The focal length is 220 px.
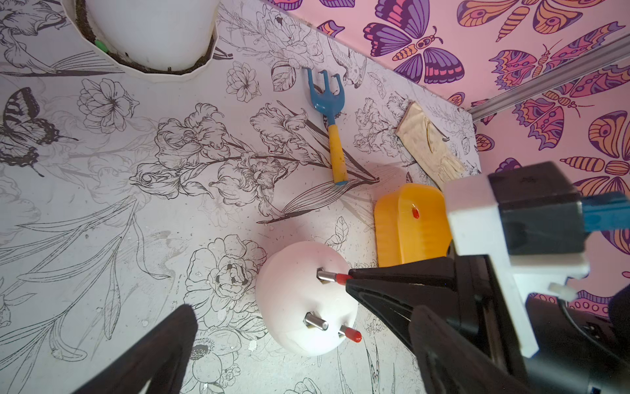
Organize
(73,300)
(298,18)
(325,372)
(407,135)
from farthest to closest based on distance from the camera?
(407,135)
(298,18)
(325,372)
(73,300)

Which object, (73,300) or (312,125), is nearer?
(73,300)

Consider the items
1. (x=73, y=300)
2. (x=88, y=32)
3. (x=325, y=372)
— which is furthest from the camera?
(x=325, y=372)

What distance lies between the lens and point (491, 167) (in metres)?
0.726

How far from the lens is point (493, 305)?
0.138 m

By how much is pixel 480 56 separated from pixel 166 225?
30.36 inches

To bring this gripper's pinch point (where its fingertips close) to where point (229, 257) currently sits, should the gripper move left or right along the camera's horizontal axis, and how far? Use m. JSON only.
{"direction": "left", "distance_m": 0.099}

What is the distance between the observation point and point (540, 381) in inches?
4.85

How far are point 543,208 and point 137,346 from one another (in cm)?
15.6

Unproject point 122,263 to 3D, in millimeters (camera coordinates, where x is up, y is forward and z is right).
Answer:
(-71, 238, -196)

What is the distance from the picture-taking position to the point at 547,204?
0.292 ft

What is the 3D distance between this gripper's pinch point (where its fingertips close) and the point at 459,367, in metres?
0.055

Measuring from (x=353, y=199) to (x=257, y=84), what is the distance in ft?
0.820

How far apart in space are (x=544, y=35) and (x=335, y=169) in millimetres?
594

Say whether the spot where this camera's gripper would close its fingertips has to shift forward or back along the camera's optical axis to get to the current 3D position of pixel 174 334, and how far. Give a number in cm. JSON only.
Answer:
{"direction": "back", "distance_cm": 1.7}

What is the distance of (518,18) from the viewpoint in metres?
0.469

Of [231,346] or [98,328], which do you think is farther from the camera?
[231,346]

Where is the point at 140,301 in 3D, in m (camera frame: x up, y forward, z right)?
(-0.110, 0.240, -0.177)

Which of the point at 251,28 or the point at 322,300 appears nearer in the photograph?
the point at 322,300

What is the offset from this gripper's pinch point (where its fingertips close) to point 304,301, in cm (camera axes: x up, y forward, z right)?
(-4.8, 12.0, 0.0)

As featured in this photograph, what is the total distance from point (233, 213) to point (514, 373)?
28.8 cm

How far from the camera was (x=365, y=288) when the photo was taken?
0.583 feet

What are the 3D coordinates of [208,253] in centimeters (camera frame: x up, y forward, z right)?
(-7.1, 28.0, -12.2)

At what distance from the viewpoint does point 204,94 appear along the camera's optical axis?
12.44 inches

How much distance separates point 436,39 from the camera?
514mm

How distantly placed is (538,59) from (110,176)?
0.939 m

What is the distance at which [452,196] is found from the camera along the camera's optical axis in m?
0.115
